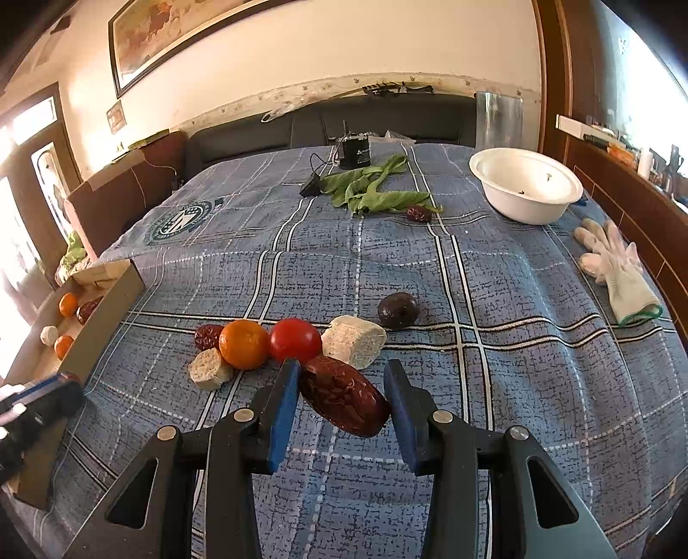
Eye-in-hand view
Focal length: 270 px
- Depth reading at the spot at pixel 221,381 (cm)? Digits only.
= 14.9
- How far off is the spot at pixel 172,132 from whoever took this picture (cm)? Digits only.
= 140.9
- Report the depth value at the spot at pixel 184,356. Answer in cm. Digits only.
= 17.6
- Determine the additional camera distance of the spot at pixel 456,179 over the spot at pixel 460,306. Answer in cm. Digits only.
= 16.2
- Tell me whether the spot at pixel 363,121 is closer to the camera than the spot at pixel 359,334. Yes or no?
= no
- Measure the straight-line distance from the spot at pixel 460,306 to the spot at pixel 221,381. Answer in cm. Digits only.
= 17.1
